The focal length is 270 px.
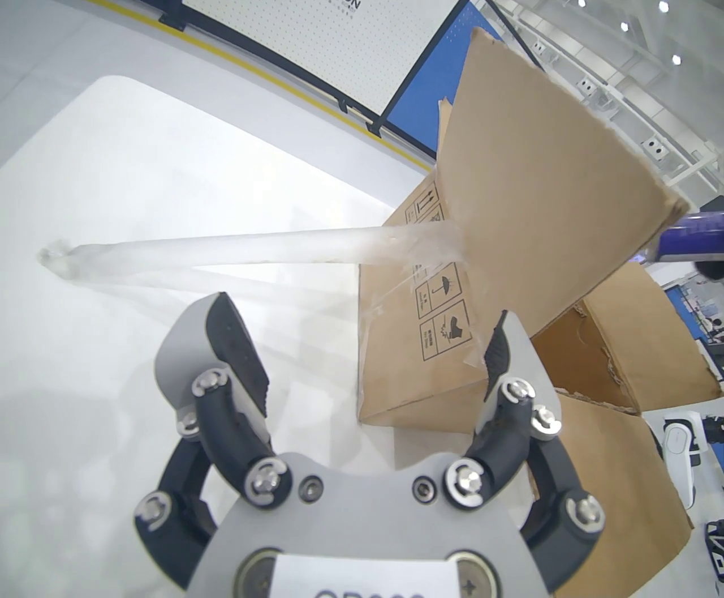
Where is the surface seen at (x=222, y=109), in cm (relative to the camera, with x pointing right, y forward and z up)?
(-74.6, 131.6, 96.1)

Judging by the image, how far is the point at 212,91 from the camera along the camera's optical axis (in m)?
1.34

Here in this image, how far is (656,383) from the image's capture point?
1.044ft

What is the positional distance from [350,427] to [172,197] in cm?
30.2

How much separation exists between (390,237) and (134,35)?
2.00 meters

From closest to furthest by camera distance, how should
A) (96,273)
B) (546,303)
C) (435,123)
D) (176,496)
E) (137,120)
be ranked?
(176,496), (546,303), (96,273), (137,120), (435,123)

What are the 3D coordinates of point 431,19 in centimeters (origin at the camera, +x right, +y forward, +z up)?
(41.1, 167.1, 185.5)

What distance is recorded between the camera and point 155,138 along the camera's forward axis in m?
0.29

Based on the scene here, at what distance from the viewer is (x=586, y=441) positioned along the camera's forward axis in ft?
0.61

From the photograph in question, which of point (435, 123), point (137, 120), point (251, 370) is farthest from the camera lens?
point (435, 123)

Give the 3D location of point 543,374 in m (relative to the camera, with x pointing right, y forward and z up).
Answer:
(0.059, 0.090, -0.026)

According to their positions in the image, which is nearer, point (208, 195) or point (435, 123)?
point (208, 195)

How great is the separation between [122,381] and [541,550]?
0.26 metres

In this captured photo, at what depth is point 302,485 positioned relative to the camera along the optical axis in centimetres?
6.3

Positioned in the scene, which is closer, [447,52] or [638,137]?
[447,52]

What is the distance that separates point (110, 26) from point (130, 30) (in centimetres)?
9.2

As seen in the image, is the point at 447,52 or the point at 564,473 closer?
the point at 564,473

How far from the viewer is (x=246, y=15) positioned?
1498 millimetres

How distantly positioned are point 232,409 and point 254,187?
0.34 metres

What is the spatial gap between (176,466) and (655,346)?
0.52m

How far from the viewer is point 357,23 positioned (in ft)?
5.38

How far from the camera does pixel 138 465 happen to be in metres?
0.17

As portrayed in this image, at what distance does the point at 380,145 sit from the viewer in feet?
7.20
